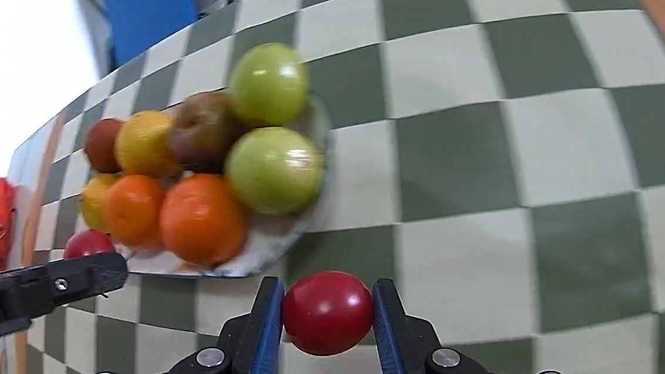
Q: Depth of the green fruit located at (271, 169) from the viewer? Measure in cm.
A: Roughly 20.4 cm.
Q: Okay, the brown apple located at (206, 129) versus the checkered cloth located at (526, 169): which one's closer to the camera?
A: The checkered cloth, by the look of it.
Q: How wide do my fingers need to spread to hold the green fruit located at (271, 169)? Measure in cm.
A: About 6.1 cm.
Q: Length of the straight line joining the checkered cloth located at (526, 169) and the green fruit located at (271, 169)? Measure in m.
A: About 0.154 m, straight-line.
